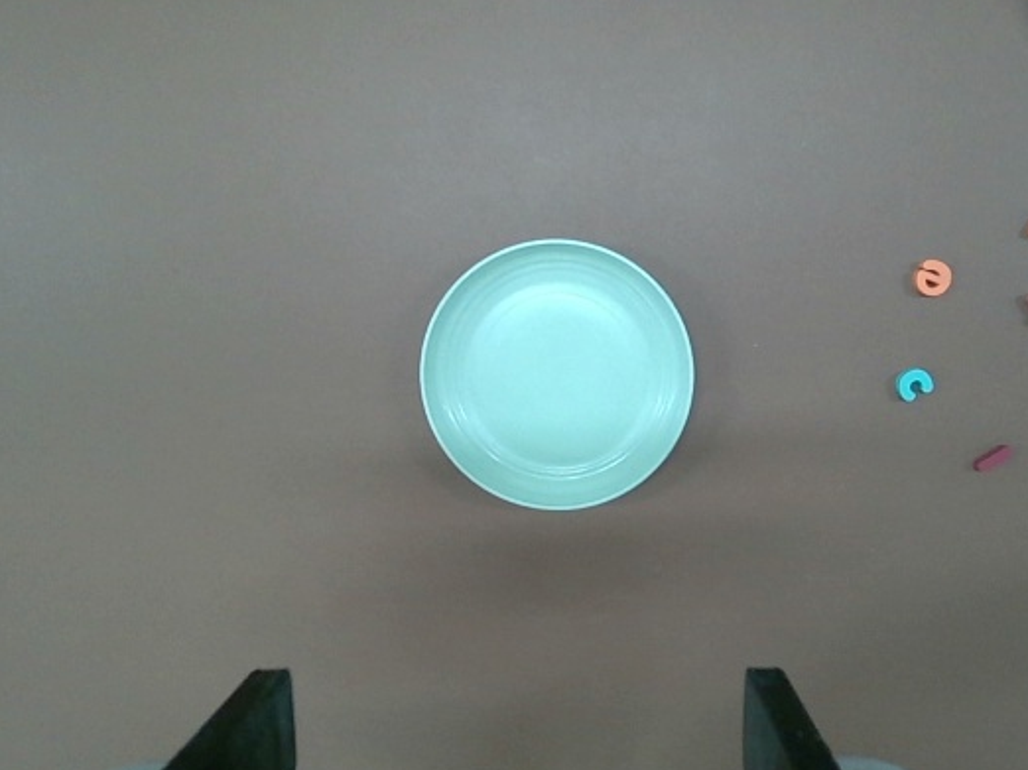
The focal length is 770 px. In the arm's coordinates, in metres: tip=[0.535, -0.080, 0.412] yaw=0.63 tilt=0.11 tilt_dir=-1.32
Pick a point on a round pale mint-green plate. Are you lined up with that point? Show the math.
Round pale mint-green plate: pixel (556, 367)
Going straight down, the gripper lands at: (578, 374)
Gap right in the picture ≈ -0.016 m
Gap up in the picture ≈ 0.005 m
Picture right, in the arm's axes = (cos(yaw), sin(yaw)) = (cos(0.63), sin(0.63)) = (0.808, 0.589)
Picture up, in the arm's axes = (-sin(yaw), cos(yaw)) = (-0.589, 0.808)
Move = gap right × picture right + gap up × picture up = -0.016 × (0.808, 0.589) + 0.005 × (-0.589, 0.808) = (-0.016, -0.005) m
Goal = tip + move = (0.535, -0.080) + (-0.016, -0.005) = (0.519, -0.085) m
Distance to move = √((-0.016)² + (-0.005)²) = 0.017 m
Lined up (within 0.02 m)? 0.017 < 0.02, so yes
